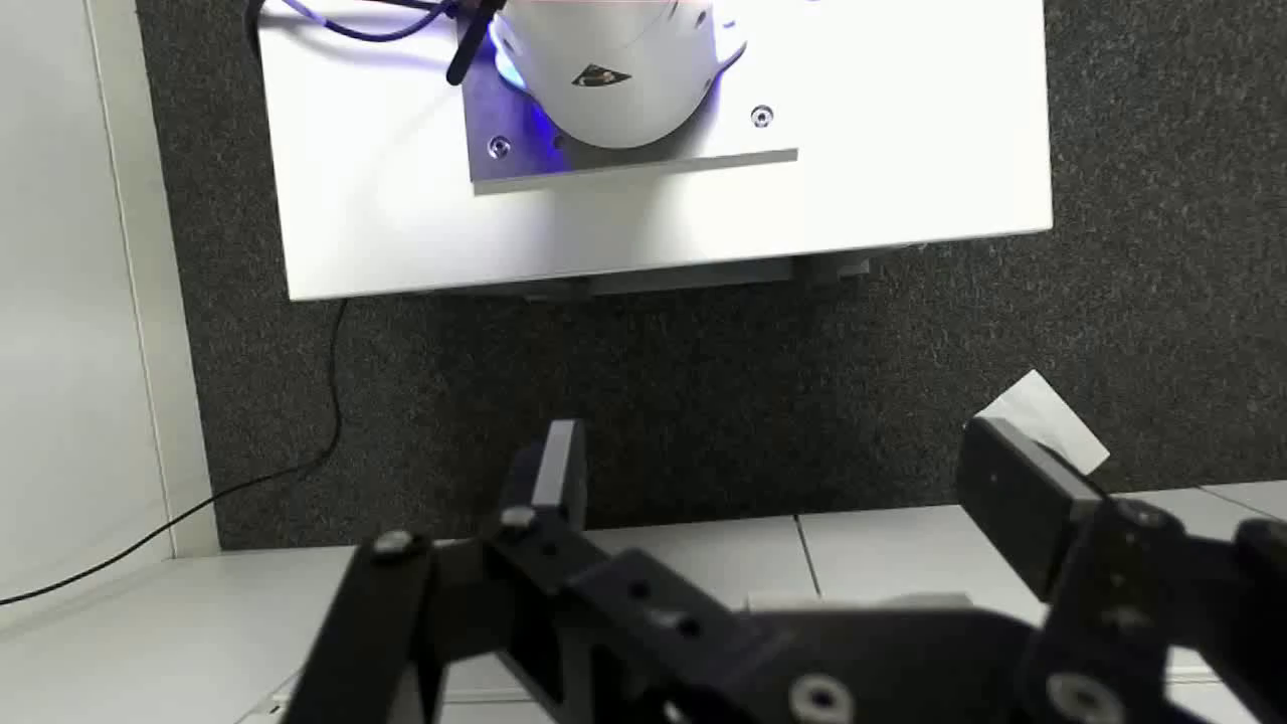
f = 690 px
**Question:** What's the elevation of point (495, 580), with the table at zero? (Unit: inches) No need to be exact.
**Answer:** Roughly 18in.

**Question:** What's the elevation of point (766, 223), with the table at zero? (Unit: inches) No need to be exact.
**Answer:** Roughly 0in.

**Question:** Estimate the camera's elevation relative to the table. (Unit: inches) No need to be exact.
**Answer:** Roughly 22in.

